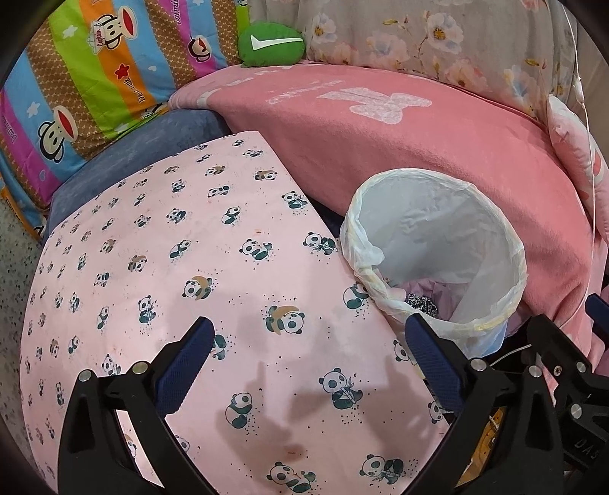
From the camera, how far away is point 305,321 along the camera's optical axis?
20.0 centimetres

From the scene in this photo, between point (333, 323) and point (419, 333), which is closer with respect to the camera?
point (419, 333)

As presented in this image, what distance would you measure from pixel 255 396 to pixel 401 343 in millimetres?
134

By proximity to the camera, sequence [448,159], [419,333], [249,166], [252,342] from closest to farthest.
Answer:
[419,333] → [252,342] → [448,159] → [249,166]

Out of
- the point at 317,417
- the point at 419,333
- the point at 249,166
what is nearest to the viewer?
the point at 419,333

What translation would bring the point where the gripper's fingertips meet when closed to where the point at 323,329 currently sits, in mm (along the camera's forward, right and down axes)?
(64, 12, 34)

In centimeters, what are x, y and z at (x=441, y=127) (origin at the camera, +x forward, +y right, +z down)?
(36.6, 26.2, -24.2)

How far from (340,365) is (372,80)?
30.82 inches

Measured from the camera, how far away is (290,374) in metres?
0.172

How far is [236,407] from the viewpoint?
0.504ft

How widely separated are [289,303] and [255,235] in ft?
0.311

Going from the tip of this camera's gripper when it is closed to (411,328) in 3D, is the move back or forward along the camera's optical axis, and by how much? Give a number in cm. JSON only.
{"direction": "back", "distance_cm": 3.0}

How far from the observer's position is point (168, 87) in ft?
2.363

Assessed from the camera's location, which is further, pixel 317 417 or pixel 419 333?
pixel 317 417

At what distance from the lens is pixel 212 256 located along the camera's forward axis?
25.1cm

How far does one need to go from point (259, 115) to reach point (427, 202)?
44.1 centimetres

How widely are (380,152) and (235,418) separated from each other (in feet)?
1.379

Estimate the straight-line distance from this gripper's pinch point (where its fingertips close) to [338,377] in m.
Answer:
0.081

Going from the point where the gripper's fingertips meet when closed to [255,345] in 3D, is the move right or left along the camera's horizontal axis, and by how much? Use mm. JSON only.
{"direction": "left", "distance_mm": 47}

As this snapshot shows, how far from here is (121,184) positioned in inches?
15.46

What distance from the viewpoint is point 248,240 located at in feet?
0.859

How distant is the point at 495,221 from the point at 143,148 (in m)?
0.886

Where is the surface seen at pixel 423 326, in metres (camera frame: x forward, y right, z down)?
(0.091, 0.051, 0.034)

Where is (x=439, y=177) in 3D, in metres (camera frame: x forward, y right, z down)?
(0.302, 0.194, -0.108)

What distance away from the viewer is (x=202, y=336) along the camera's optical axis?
9.5 centimetres

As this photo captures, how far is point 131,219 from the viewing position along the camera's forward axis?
306 mm

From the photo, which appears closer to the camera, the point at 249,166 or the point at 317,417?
the point at 317,417
